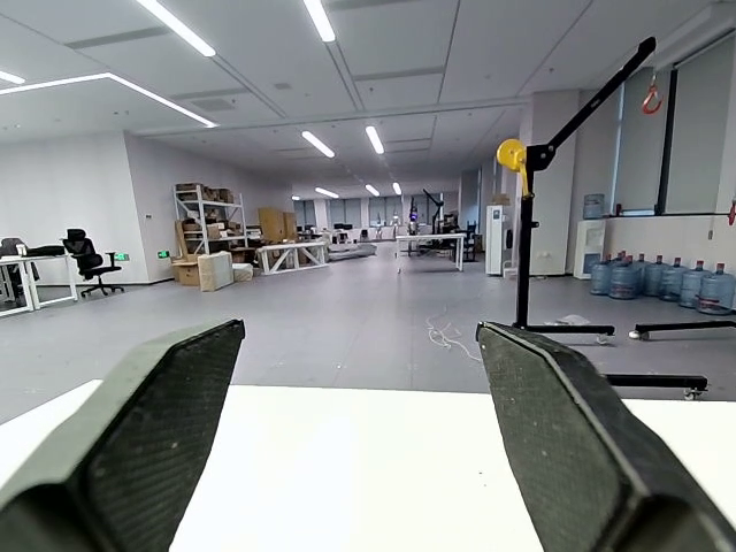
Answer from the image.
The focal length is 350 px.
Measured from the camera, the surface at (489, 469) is thirty-four centimetres away.
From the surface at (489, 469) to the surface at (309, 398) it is twenty-five centimetres.
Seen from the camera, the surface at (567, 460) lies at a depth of six centimetres.
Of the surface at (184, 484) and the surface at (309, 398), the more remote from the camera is the surface at (309, 398).
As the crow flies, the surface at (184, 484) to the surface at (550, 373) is eight centimetres.
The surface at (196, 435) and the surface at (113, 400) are two centimetres apart.
